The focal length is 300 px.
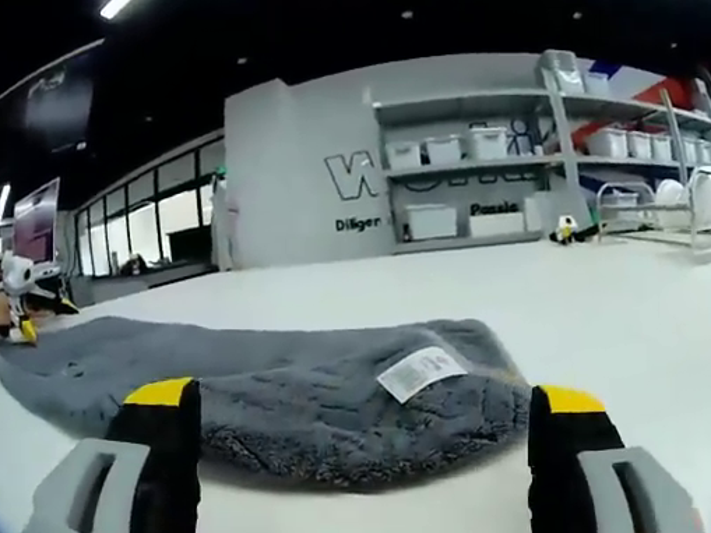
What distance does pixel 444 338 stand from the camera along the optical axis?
25.4 centimetres

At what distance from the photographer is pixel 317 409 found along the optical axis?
162 mm

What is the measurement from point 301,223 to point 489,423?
9.393 feet

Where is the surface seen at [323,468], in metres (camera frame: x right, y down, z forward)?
(-0.015, 0.095, 0.115)

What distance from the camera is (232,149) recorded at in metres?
2.806

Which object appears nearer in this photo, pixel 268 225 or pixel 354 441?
pixel 354 441

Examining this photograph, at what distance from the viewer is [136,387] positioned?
0.638 ft

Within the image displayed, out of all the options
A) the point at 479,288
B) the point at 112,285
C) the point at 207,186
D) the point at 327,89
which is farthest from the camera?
the point at 207,186

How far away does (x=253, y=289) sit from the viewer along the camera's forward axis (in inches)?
28.01

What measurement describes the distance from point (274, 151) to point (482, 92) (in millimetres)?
2028

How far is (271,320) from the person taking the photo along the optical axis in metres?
0.411

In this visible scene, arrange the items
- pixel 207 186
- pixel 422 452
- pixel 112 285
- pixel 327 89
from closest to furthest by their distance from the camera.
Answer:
pixel 422 452 → pixel 112 285 → pixel 327 89 → pixel 207 186

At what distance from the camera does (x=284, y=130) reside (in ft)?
8.950

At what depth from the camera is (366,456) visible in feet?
0.393

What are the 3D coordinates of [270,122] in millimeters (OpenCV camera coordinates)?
(-887, -1484, 2702)

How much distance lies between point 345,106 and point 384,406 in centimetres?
303.1

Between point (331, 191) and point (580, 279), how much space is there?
103.09 inches

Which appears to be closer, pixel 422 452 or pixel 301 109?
pixel 422 452

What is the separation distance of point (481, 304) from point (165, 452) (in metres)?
0.367

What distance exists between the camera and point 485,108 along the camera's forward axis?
2.132 metres

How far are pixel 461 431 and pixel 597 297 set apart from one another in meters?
0.297

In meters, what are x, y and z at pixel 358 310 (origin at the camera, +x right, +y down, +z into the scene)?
(0.004, 0.063, 0.417)

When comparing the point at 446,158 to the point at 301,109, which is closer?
the point at 446,158
